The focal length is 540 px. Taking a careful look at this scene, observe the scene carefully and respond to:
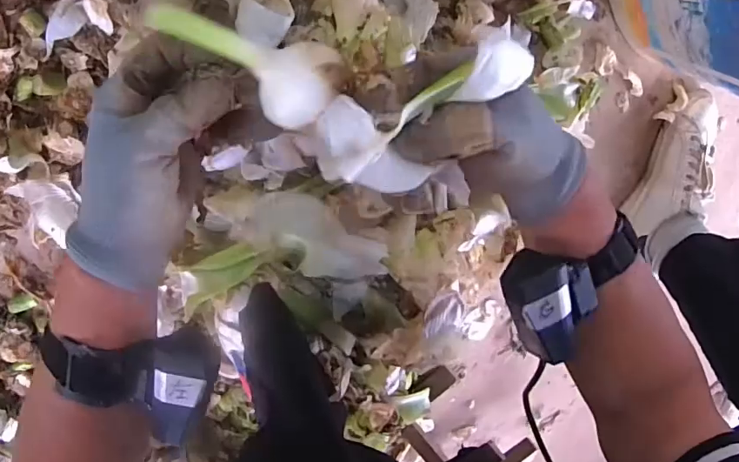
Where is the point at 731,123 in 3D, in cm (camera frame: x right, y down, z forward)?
(52.7, -12.0, 63.1)

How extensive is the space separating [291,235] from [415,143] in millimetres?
134

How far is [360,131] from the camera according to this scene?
233 millimetres

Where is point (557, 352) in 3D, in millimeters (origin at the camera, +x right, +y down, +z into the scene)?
(111, 76, 299)

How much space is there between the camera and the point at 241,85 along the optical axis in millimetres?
242

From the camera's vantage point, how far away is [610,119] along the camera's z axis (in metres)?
0.535

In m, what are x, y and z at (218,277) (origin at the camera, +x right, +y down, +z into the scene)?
(-0.115, 0.038, 0.402)

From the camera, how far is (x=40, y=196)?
371mm

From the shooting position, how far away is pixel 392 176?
248mm

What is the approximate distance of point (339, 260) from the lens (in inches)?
13.83

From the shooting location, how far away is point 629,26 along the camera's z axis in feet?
1.552

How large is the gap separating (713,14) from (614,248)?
23.1cm

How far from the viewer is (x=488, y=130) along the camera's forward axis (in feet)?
0.783

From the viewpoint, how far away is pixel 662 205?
54.8 centimetres

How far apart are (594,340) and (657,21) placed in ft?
0.986

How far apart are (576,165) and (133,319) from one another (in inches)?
9.91

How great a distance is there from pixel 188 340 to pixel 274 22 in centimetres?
20.1
